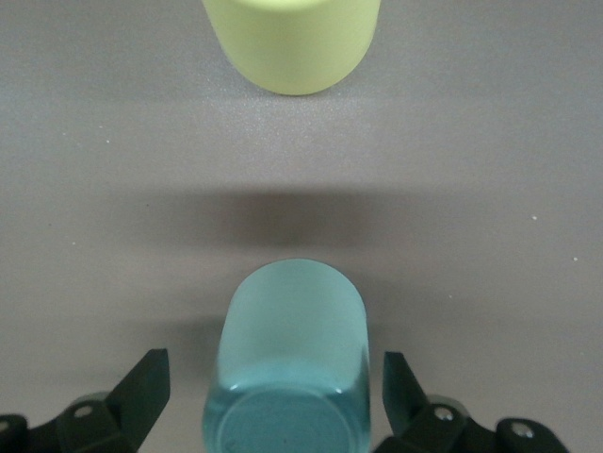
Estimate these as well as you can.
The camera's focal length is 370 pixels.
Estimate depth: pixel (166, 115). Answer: 17.7 cm
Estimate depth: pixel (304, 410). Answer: 11.0 cm
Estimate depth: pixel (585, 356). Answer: 19.7 cm
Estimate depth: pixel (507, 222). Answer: 18.4 cm
